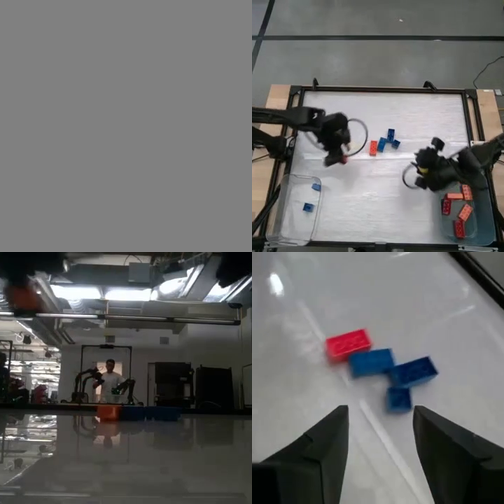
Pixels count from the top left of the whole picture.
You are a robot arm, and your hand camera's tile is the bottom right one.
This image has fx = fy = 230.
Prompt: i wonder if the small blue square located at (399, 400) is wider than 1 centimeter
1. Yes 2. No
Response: 1

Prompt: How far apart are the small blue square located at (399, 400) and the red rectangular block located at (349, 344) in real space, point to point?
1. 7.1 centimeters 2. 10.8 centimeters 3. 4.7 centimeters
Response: 2

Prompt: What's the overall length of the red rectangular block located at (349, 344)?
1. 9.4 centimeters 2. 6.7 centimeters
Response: 2

